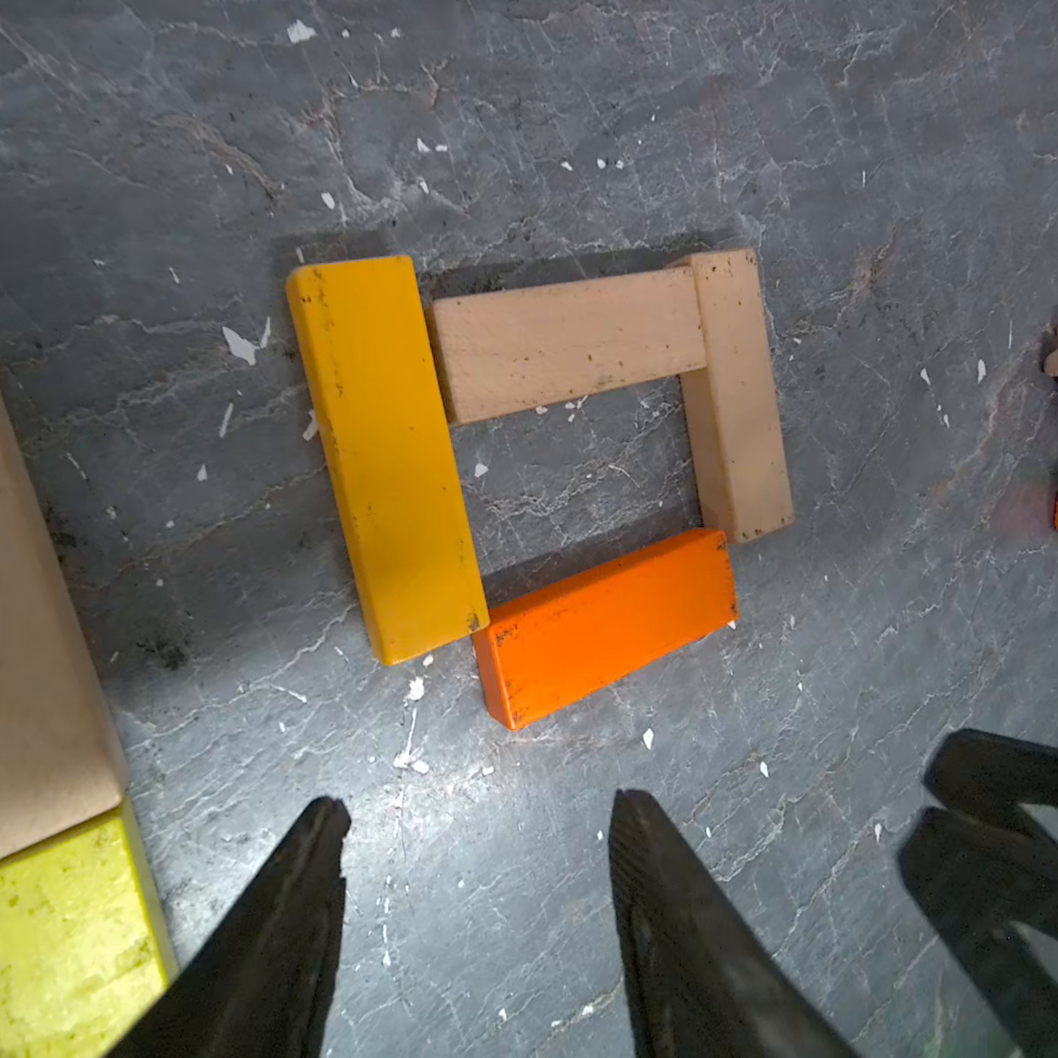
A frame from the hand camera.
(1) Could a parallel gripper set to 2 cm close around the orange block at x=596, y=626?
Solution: Nope.
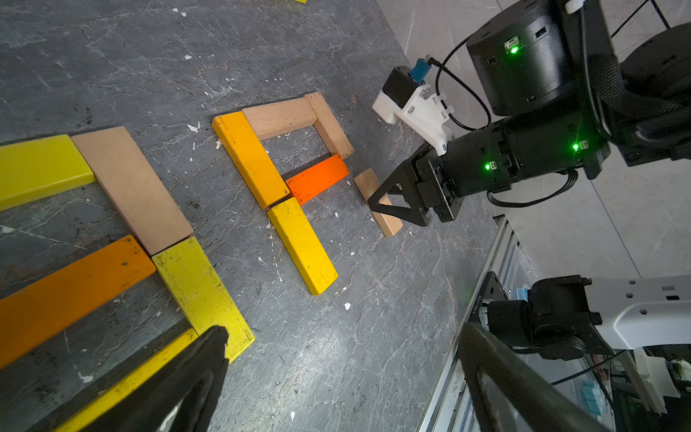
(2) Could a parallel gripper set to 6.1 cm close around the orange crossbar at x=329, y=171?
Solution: Yep.
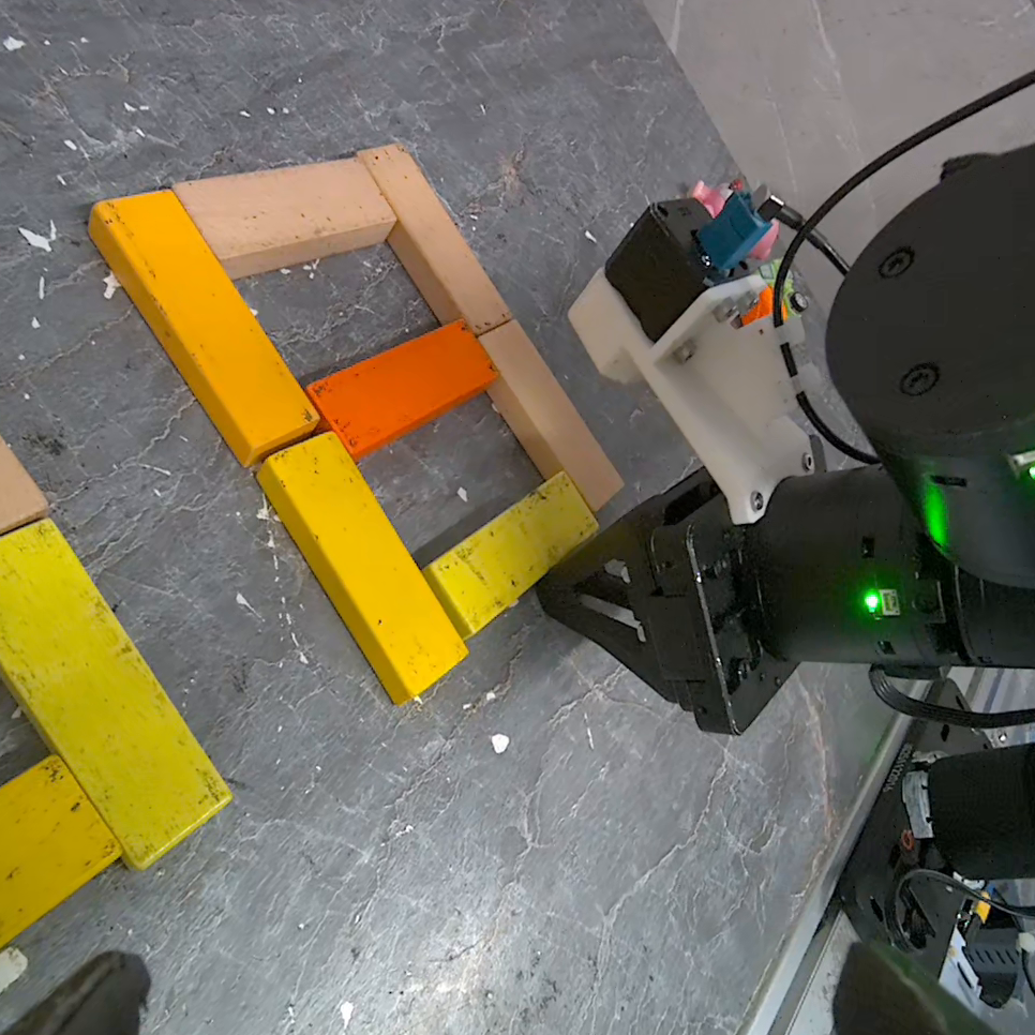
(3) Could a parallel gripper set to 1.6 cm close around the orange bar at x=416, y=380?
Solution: Nope.
